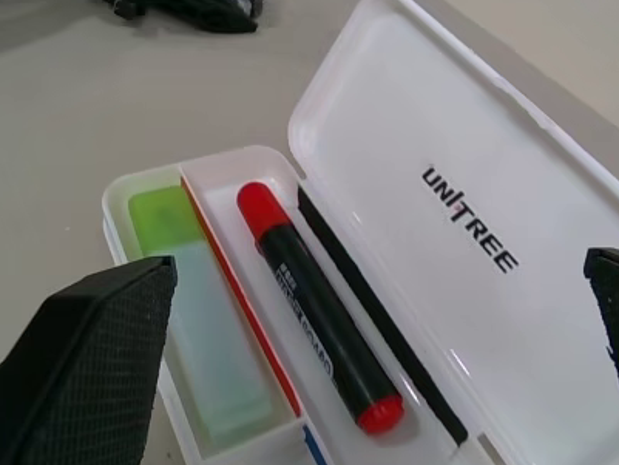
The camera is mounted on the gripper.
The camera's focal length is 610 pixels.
Query: Distance from camera: which is greater, the point at column 446, row 237 or the point at column 3, row 311?
Result: The point at column 3, row 311
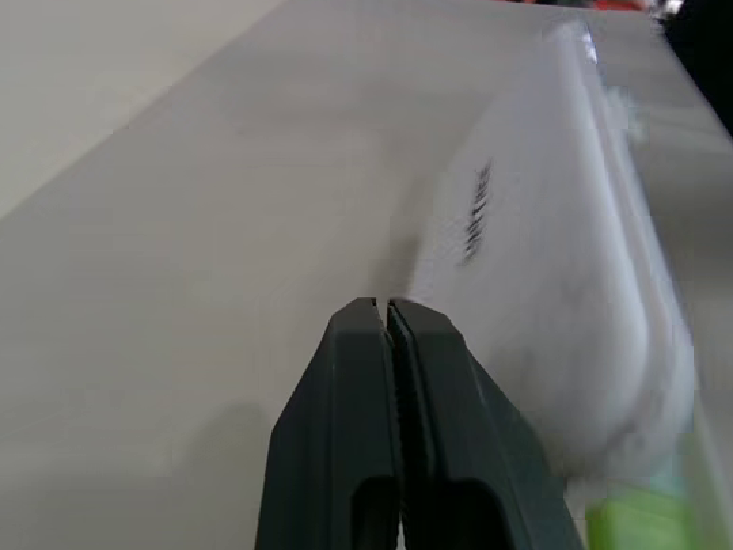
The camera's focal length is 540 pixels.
Query: Distance from camera: which is greater, the point at column 281, row 418 or the point at column 536, row 390?
Result: The point at column 536, row 390
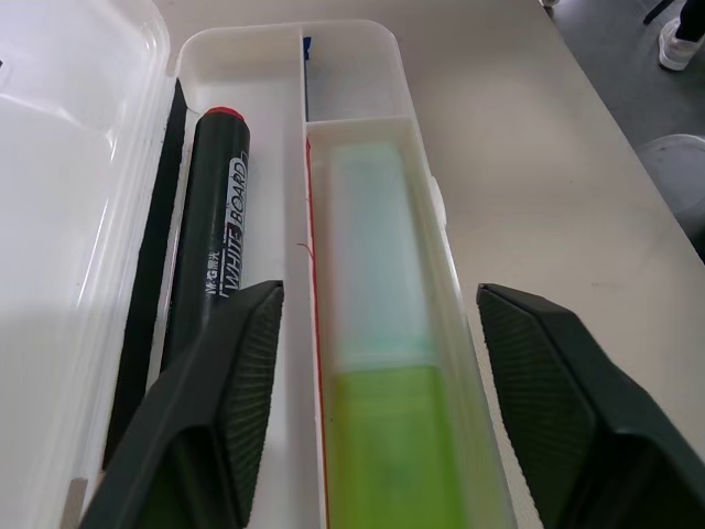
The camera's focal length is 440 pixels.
Query: Distance from camera: which is greater, the point at column 522, row 177 or the point at column 700, row 172?
Result: The point at column 700, row 172
